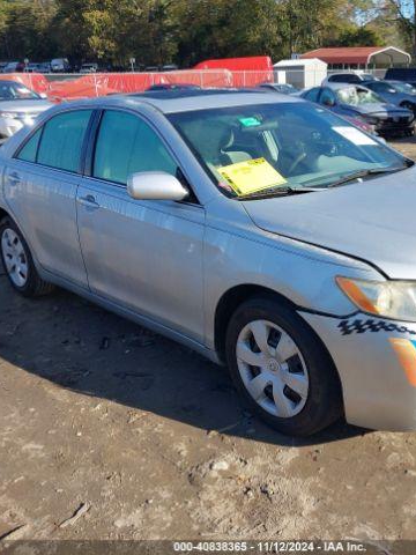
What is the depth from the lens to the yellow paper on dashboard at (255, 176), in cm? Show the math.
Edges: (217, 169), (286, 183)
Real size parallel to the image plane ≈ 38.8 cm
Size in the image = √((286 − 217)² + (183 − 169)²) = 70 px
Focal length ≈ 630 px
Distance from the camera = focal length × real size ÷ size in the image = 630 × 38.8 ÷ 70 = 349.2 cm
